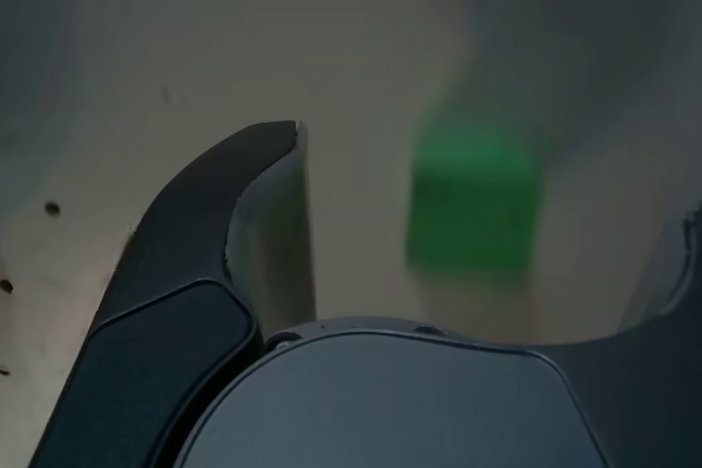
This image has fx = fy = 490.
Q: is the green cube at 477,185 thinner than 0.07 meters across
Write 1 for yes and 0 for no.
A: 1
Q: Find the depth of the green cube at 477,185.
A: 19.5 centimeters.
